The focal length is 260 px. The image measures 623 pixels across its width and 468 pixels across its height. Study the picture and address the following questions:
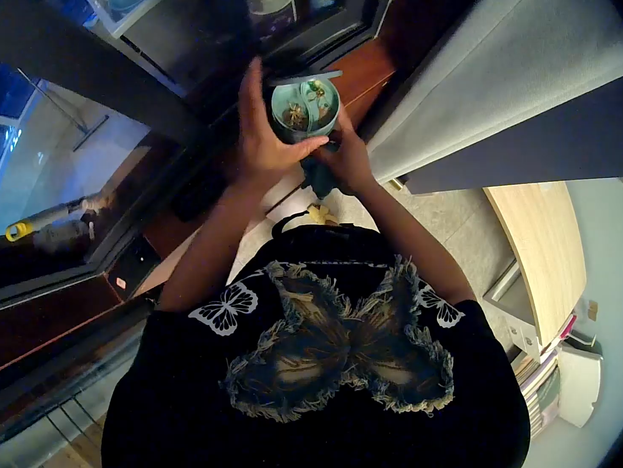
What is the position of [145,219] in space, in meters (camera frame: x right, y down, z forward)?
(-0.317, -0.025, 0.428)

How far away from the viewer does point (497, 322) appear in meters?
1.55

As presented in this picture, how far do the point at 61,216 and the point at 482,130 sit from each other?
797 millimetres

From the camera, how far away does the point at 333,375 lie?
0.17 m

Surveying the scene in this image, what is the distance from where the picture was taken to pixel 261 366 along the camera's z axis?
0.17m

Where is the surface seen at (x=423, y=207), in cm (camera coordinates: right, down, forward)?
(65.8, -14.8, 142.2)

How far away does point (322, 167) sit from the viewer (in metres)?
0.44

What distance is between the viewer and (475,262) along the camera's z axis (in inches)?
57.95

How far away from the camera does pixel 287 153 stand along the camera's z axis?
1.048ft

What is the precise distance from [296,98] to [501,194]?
845 millimetres

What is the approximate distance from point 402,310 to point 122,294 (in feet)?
1.89

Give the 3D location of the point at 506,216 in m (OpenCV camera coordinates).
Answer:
(0.760, -0.057, 0.795)

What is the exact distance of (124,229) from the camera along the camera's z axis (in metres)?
0.42

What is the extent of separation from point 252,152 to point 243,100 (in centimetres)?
6.7

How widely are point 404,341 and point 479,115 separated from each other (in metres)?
0.33

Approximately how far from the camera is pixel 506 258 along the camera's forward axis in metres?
1.44

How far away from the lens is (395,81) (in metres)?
0.52
